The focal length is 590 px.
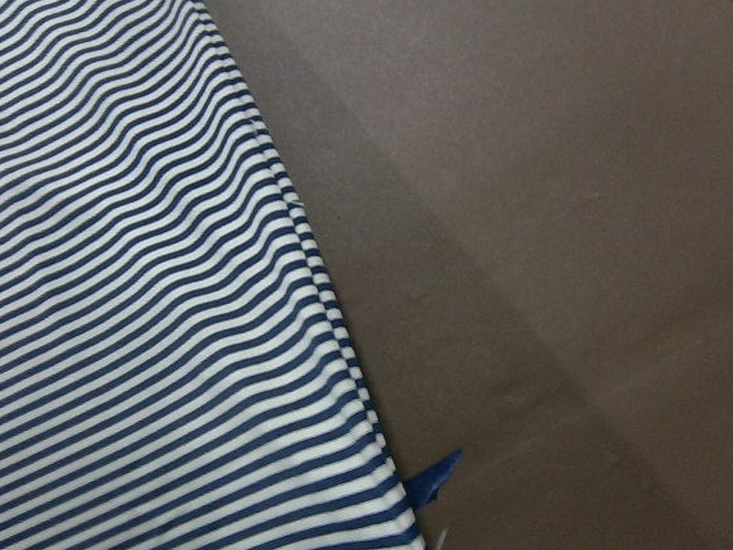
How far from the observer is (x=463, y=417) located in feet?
0.69

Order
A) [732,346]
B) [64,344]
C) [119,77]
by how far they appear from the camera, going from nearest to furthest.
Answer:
[732,346]
[64,344]
[119,77]

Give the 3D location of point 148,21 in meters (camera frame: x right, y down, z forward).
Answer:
(-0.090, -0.105, 0.247)

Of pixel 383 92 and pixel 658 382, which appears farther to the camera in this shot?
pixel 383 92

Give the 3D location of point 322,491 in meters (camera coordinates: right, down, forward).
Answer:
(-0.014, 0.068, 0.185)

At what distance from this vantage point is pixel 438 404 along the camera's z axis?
0.21 meters

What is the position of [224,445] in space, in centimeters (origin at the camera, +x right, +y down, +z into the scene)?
(-4.8, 5.7, 19.9)

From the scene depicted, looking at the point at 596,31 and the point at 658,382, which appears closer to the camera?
the point at 658,382

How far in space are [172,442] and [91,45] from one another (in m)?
0.17

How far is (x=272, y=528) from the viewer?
0.19 m

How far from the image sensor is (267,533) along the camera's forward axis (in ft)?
0.62

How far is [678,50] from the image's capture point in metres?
0.22

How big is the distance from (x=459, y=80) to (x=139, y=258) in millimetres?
141

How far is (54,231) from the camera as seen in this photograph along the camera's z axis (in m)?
0.23

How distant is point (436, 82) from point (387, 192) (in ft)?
0.16

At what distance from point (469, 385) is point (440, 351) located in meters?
0.02

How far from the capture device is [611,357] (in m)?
0.20

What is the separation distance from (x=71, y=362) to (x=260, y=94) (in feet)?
0.42

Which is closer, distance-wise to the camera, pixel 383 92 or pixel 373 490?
pixel 373 490

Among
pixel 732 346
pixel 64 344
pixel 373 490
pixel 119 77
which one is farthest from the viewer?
pixel 119 77

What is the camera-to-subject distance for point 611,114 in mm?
221

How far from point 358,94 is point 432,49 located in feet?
0.11

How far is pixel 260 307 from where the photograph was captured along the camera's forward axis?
0.673 feet
